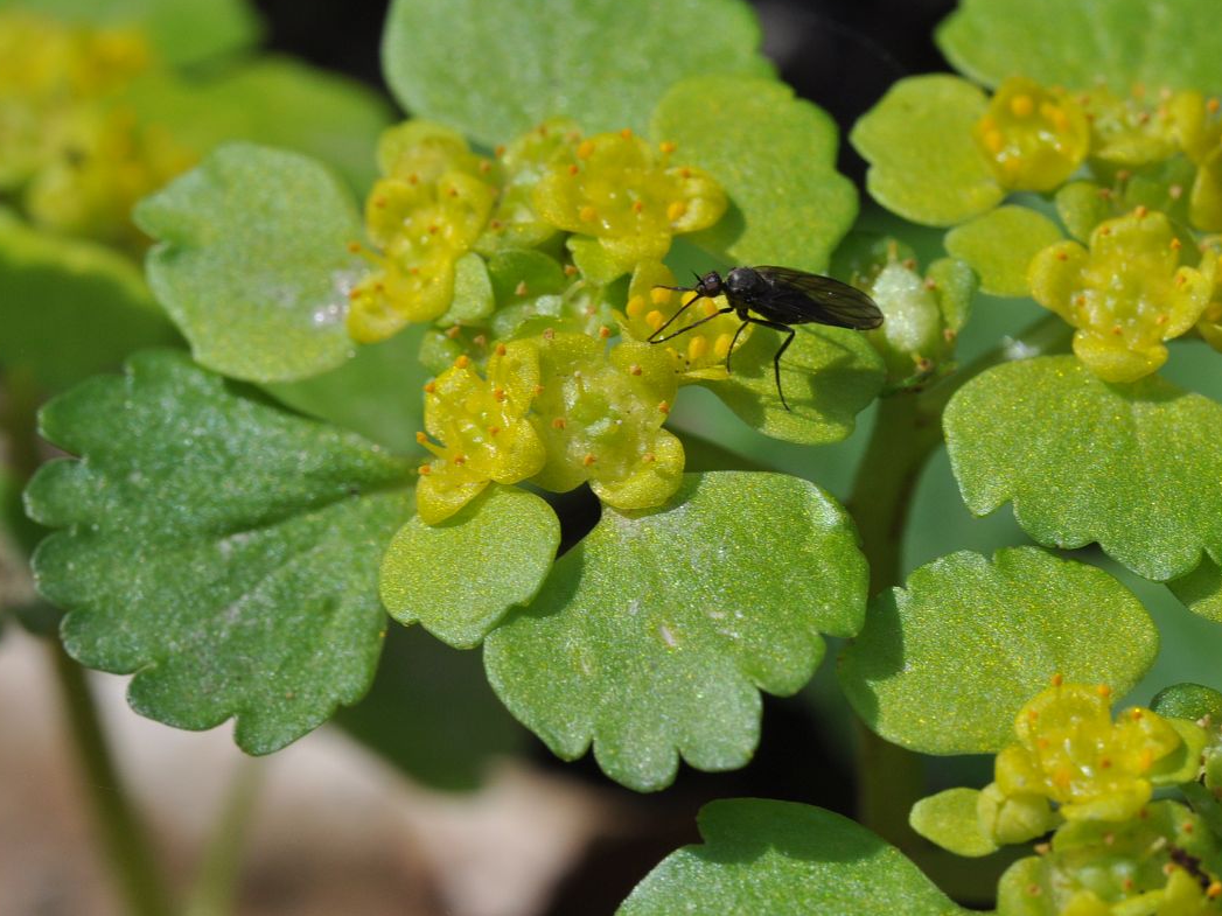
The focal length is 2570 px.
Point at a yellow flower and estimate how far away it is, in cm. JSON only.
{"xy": [1088, 754], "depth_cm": 7.9}
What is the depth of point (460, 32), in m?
0.10
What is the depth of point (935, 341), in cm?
8.7
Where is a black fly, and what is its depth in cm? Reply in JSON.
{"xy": [776, 305], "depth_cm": 8.5}
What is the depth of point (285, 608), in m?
0.09
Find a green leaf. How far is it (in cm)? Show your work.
Location: (214, 547)
Endpoints: (75, 390), (354, 699)
Span in the image = sqrt((354 - 75)^2 + (699 - 390)^2) = 416 px
Physical span: about 1.4 cm
Depth = focal length * physical span / span in the image = 2570 * 1.4 / 416 = 8.6 cm
